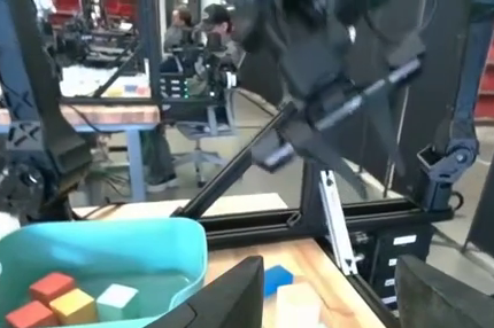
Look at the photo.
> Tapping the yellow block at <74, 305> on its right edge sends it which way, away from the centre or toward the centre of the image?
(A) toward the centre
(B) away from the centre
(B) away from the centre
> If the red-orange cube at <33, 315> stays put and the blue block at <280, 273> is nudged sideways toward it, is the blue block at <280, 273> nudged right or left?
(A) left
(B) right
(A) left
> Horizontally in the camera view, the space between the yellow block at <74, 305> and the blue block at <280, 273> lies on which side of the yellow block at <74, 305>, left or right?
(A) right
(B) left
(A) right
